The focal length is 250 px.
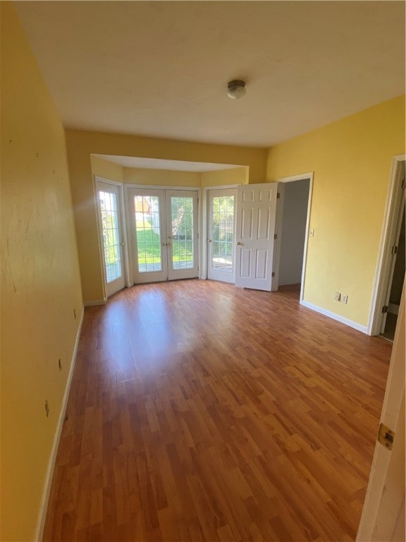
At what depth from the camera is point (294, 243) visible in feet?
16.6

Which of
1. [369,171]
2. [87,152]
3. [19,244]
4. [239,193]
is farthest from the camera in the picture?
[239,193]

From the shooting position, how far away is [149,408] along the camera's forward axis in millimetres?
1915

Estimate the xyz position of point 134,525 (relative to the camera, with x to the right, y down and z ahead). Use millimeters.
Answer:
(-334, 1237, 1196)

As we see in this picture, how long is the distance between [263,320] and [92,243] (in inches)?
112

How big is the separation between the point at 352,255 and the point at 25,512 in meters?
3.60

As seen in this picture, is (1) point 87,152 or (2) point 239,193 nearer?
(1) point 87,152

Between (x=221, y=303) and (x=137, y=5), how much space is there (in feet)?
11.5

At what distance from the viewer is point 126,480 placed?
140 centimetres

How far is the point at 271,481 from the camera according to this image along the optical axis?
4.58 ft

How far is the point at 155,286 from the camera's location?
5.14 metres

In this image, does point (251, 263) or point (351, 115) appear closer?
point (351, 115)

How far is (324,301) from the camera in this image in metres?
3.62

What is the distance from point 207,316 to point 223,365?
120cm

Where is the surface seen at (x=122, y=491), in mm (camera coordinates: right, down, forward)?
(-437, 1202, 1342)

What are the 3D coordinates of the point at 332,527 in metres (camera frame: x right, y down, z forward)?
(0.63, 1.24, 1.19)

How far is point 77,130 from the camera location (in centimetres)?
339

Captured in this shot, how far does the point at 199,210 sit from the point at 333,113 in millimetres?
3050

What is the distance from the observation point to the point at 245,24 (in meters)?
1.50

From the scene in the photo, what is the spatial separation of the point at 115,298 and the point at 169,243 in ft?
5.42

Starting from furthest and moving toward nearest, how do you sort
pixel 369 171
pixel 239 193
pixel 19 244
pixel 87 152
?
pixel 239 193, pixel 87 152, pixel 369 171, pixel 19 244

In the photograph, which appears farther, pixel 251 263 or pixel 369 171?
pixel 251 263

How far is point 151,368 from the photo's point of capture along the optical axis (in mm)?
2420
